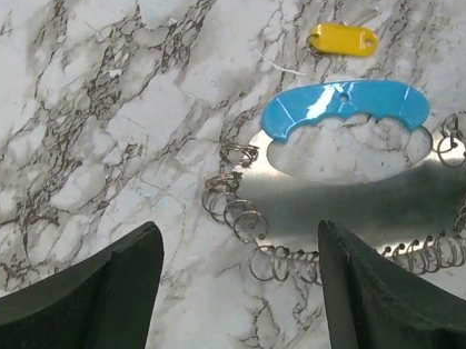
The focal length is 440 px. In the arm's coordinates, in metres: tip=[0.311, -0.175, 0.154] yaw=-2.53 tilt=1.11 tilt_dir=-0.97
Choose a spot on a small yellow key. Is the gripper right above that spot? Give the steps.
Small yellow key: at (335, 38)
Where the gripper would land: (245, 255)
Error right in the picture ≈ 0.064 m
Error up in the picture ≈ 0.151 m
Picture right, in the arm's axes = (cos(yaw), sin(yaw)) = (cos(-2.53), sin(-2.53)) = (-0.819, -0.574)
Picture up, in the arm's axes = (-sin(yaw), cos(yaw)) = (0.574, -0.819)
Move = error right * picture right + error up * picture up = 0.064 * (-0.819, -0.574) + 0.151 * (0.574, -0.819) = (0.034, -0.160) m
Target = tip + move = (0.311, -0.175) + (0.034, -0.160) = (0.345, -0.335) m
Length of the move = sqrt(0.034^2 + (-0.160)^2) = 0.164 m
Lined up (within 0.02 m)? 0.164 >= 0.02, so no
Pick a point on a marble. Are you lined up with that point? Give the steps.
Marble: at (90, 43)
Where the gripper would land: (245, 255)
Error right in the picture ≈ -0.110 m
Error up in the picture ≈ 0.148 m
Picture right, in the arm's axes = (cos(yaw), sin(yaw)) = (cos(-2.53), sin(-2.53)) = (-0.819, -0.574)
Picture up, in the arm's axes = (-sin(yaw), cos(yaw)) = (0.574, -0.819)
Move = error right * picture right + error up * picture up = -0.110 * (-0.819, -0.574) + 0.148 * (0.574, -0.819) = (0.175, -0.058) m
Target = tip + move = (0.311, -0.175) + (0.175, -0.058) = (0.486, -0.233) m
Length of the move = sqrt(0.175^2 + (-0.058)^2) = 0.184 m
Lined up (within 0.02 m)? 0.184 >= 0.02, so no
